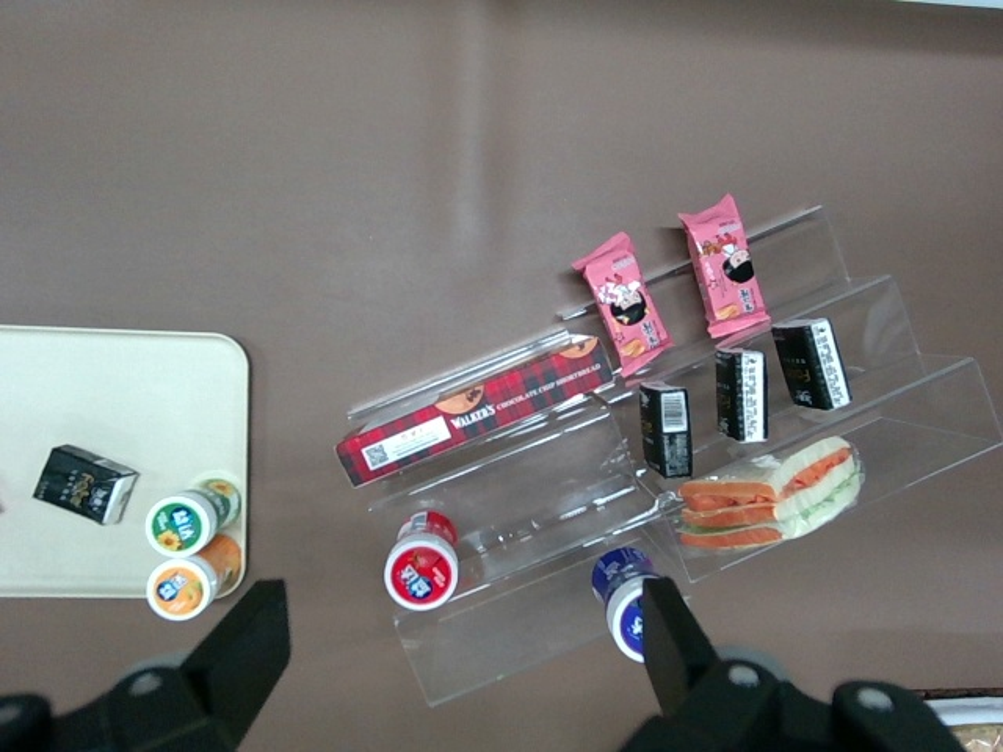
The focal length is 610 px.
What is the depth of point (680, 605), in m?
0.121
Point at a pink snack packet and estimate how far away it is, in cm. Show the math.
Location: (718, 246)
Opposite edges: (706, 210), (740, 329)
Size in pixels = √((740 − 706)² + (329 − 210)²) = 124 px
True size ≈ 11.7 cm
Distance = focal length × true size ÷ size in pixels = 610 × 11.7 ÷ 124 = 57.6 cm
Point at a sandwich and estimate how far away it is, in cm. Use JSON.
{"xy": [768, 500], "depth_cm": 39.0}
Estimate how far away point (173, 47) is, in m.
0.577
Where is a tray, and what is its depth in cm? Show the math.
Location: (154, 400)
Opposite edges: (122, 597), (124, 331)
Size in pixels = √((124 − 122)² + (597 − 331)²) = 266 px
True size ≈ 26.9 cm
Distance = focal length × true size ÷ size in pixels = 610 × 26.9 ÷ 266 = 61.7 cm
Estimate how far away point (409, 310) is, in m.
0.606
